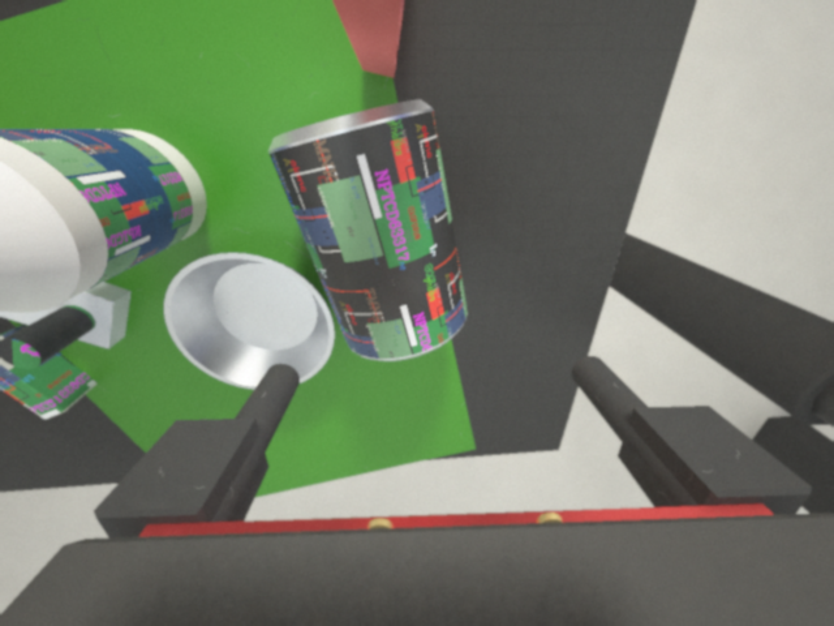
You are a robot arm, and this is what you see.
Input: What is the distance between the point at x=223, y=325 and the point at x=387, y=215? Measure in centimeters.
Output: 16
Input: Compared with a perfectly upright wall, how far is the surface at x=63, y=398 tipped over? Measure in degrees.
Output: 0
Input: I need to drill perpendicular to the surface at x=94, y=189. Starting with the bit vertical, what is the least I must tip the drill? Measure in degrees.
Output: 90
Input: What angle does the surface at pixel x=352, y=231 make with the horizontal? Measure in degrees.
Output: 11
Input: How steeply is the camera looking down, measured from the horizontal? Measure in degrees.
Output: 60
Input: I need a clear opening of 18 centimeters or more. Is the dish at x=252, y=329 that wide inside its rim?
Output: no
